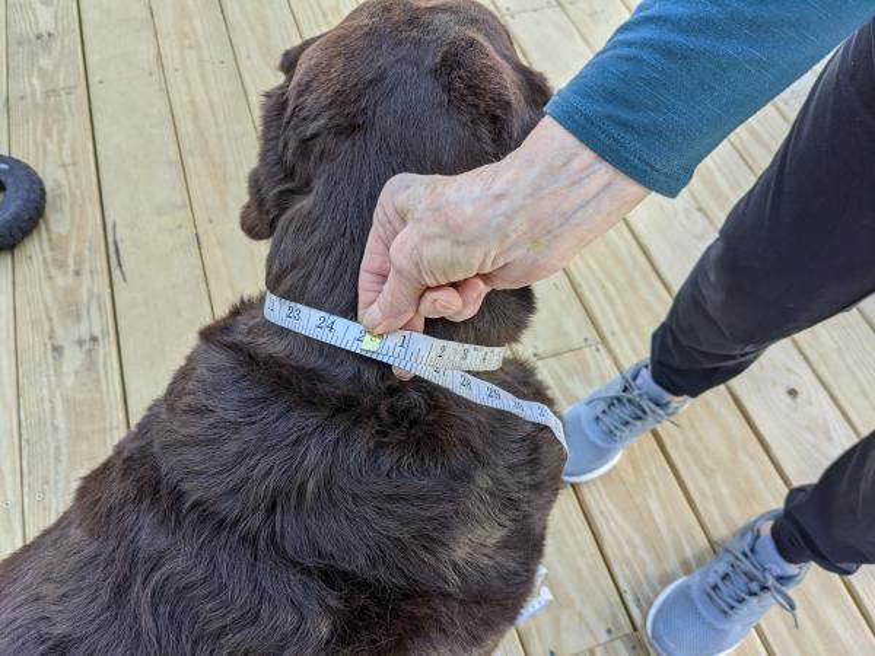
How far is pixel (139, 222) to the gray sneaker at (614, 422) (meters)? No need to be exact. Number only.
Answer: 0.8
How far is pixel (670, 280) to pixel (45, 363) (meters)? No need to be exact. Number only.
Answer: 0.9
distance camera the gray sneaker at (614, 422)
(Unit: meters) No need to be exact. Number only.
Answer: 1.4
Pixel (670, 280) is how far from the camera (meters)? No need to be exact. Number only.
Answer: 1.6
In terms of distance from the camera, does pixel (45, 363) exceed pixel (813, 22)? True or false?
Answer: true
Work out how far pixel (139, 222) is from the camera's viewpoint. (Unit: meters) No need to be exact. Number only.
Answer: 1.6
